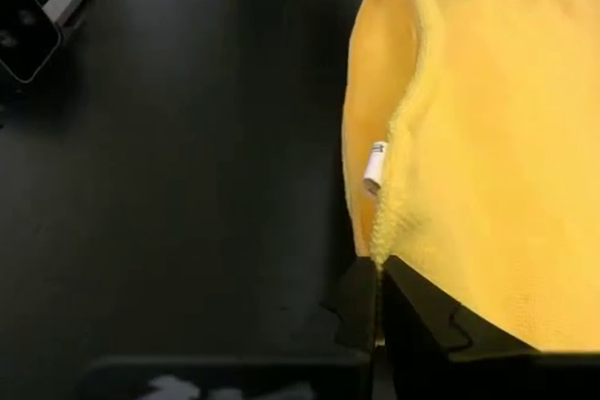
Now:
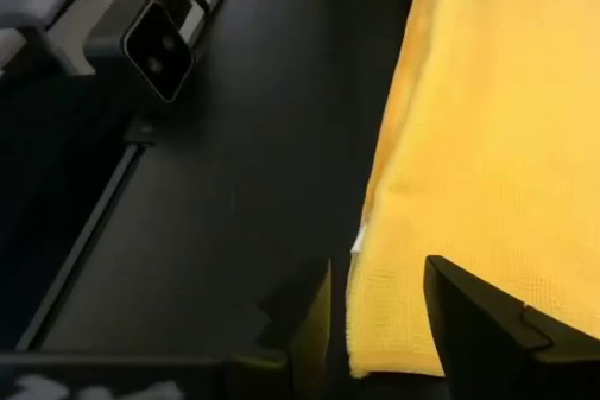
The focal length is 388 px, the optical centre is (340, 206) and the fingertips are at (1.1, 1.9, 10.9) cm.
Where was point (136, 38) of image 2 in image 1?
out of view
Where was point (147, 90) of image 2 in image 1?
out of view
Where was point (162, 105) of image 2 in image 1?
[15, 84]
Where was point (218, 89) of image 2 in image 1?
[91, 74]
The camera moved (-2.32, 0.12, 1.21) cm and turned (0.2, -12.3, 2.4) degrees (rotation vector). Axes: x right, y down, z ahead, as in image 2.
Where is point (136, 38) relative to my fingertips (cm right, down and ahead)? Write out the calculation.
In image 1: out of view, so can't triangulate
Estimated depth ≈ 19.6 cm
Right of the camera = (x - centre x) × depth / focal length = (136 - 340) × 19.6 / 388 = -10.3 cm
Down from the camera = (y - centre y) × depth / focal length = (38 - 206) × 19.6 / 388 = -8.5 cm
Offset = (right, down, depth) - fingertips = (-10.3, -8.5, 19.6) - (1.1, 1.9, 10.9) = (-11.4, -10.4, 8.7) cm
Would closing now pinch that exact spot? no
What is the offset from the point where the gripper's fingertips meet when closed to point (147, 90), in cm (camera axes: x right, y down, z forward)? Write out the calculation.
In image 1: out of view, so can't triangulate
Estimated depth ≈ 20.8 cm
Right of the camera = (x - centre x) × depth / focal length = (147 - 340) × 20.8 / 388 = -10.3 cm
Down from the camera = (y - centre y) × depth / focal length = (90 - 206) × 20.8 / 388 = -6.2 cm
Offset = (right, down, depth) - fingertips = (-10.3, -6.2, 20.8) - (1.1, 1.9, 10.9) = (-11.4, -8.1, 9.9) cm
Would closing now pinch that exact spot? no
